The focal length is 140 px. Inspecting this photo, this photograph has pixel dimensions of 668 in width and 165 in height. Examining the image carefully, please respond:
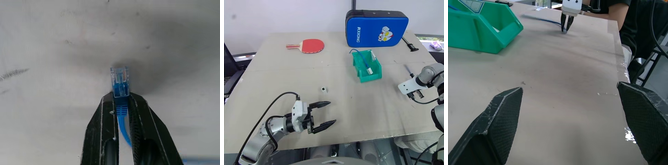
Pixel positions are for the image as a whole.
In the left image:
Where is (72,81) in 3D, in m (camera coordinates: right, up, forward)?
(-0.025, 0.001, 0.097)

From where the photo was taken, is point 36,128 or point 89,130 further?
point 36,128

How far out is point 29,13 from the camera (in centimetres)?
7.5

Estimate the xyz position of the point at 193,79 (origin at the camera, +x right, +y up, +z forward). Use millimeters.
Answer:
(64, 2, 102)

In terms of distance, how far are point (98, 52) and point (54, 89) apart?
1.72 inches

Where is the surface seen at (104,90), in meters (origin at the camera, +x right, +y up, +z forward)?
(-0.003, -0.006, 0.103)

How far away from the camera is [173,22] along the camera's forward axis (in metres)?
0.081

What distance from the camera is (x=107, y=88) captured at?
0.102 meters

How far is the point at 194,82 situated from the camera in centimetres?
10.3

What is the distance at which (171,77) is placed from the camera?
99 mm

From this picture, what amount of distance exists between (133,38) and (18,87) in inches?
3.51

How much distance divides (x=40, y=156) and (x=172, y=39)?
162 mm

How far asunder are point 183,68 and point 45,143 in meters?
0.139

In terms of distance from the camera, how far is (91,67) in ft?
0.305

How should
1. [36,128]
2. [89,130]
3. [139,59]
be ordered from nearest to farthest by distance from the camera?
1. [89,130]
2. [139,59]
3. [36,128]

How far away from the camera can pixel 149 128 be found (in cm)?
6.4

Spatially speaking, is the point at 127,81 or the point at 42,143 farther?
the point at 42,143

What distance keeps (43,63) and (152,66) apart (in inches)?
2.94

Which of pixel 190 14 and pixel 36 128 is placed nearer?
pixel 190 14

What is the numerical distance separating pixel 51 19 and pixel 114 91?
0.059 metres

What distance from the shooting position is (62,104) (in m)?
0.109

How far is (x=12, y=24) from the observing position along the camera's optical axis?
7.9cm

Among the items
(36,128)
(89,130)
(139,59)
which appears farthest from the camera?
(36,128)
